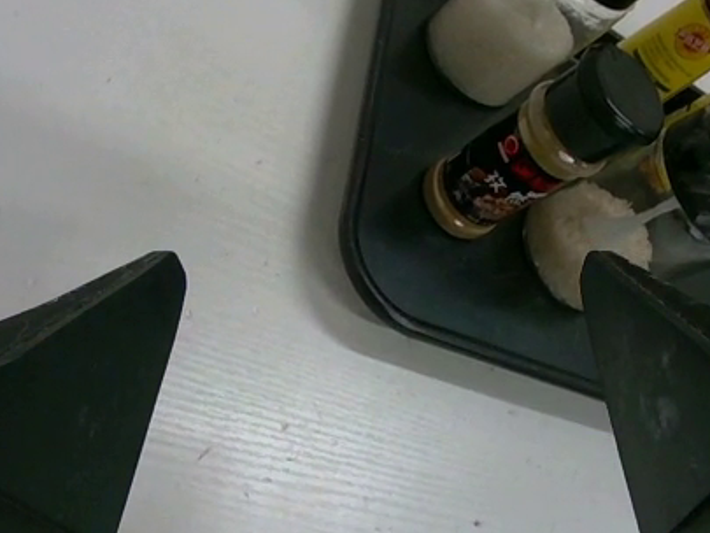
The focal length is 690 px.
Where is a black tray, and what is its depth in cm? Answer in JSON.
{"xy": [474, 297], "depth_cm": 30.6}
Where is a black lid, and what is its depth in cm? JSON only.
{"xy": [602, 107], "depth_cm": 23.8}
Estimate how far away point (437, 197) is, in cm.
30.4
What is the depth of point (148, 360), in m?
0.132
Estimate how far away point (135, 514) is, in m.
0.198
